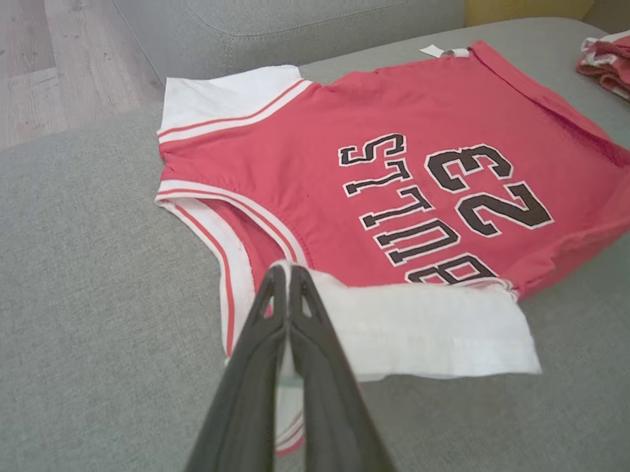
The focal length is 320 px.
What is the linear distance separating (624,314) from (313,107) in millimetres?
305

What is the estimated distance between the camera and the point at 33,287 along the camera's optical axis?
0.19 metres

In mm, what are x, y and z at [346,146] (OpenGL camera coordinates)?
(26, 77, -283)

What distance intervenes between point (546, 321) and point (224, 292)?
0.746 feet

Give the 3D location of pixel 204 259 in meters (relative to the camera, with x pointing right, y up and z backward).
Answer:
(-0.077, -0.016, -0.217)

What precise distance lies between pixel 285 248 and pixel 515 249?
176 millimetres

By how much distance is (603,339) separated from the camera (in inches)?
9.42

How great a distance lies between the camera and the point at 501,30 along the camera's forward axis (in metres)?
0.49

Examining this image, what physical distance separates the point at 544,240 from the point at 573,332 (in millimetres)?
70

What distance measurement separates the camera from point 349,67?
1.256 ft

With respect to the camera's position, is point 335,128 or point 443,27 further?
point 443,27

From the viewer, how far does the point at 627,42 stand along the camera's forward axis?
0.40m

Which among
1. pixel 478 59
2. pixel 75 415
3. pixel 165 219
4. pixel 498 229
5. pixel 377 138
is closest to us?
pixel 75 415

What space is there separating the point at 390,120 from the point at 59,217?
29.2 cm

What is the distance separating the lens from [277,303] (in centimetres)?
8.3

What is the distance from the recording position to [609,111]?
0.39 meters

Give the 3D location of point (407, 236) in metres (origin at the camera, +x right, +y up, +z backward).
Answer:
(0.067, -0.001, -0.244)

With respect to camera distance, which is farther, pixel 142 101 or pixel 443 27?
pixel 142 101

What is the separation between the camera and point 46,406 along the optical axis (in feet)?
0.52

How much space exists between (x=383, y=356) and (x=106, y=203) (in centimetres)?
23.0

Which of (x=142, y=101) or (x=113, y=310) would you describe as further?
(x=142, y=101)

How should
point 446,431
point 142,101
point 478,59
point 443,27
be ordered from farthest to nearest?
point 142,101, point 443,27, point 478,59, point 446,431

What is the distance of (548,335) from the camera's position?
23.1 centimetres
